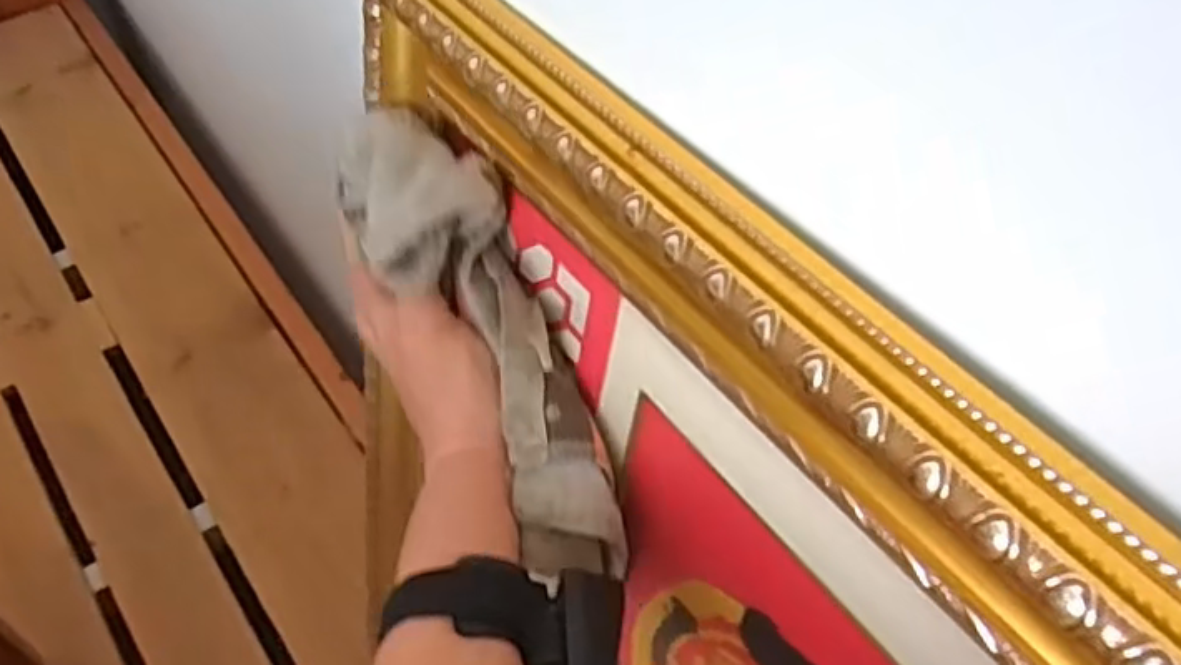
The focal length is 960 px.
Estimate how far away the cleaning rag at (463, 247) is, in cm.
44.7
